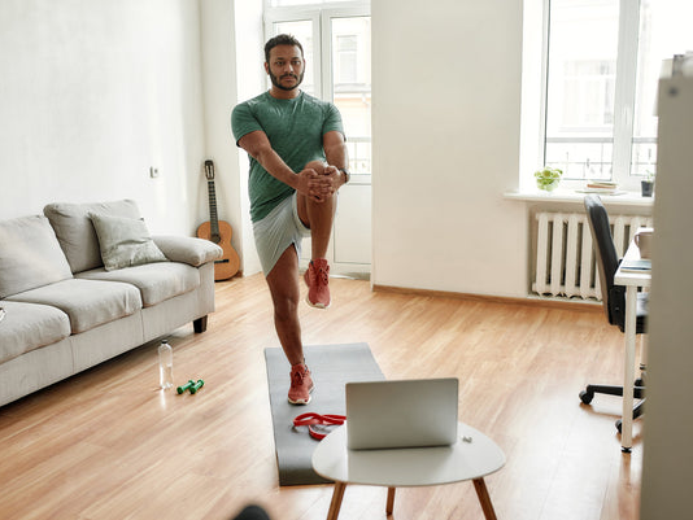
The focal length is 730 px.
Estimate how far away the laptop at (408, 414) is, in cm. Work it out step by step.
Edge pixels: (345, 416), (458, 411)
Physical size ≈ 30.6 cm
Apparent size = sqrt((458 - 345)^2 + (416 - 411)^2) = 113 px
Distance from the camera = focal length * physical size / apparent size = 730 * 30.6 / 113 = 197.7 cm
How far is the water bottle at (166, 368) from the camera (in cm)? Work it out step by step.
Edge pixels: (165, 340), (165, 389)
Physical size ≈ 26.2 cm
Apparent size = 389 - 340 = 49 px
Distance from the camera = focal length * physical size / apparent size = 730 * 26.2 / 49 = 390.3 cm
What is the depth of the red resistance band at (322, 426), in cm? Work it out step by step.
Edge pixels: (293, 419), (343, 424)
Physical size ≈ 20.9 cm
Apparent size = sqrt((343 - 293)^2 + (424 - 419)^2) = 50 px
Distance from the camera = focal length * physical size / apparent size = 730 * 20.9 / 50 = 305.1 cm
